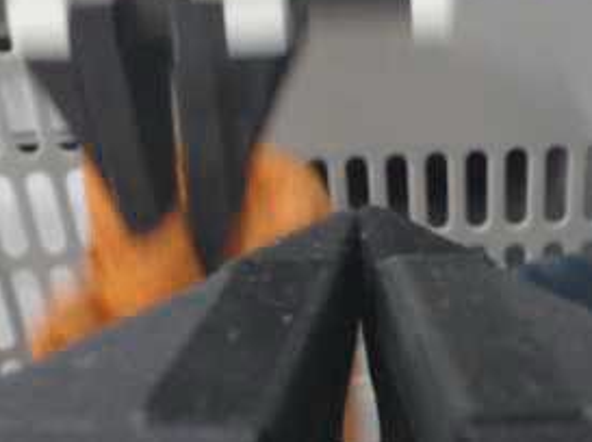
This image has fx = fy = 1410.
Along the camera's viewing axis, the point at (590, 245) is four hundred ninety-three millimetres out.
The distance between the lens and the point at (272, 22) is two hundred eighty-five millimetres.
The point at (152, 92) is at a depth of two hundred ninety-seven millimetres.
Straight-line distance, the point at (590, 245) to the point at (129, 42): two hundred fifty millimetres.
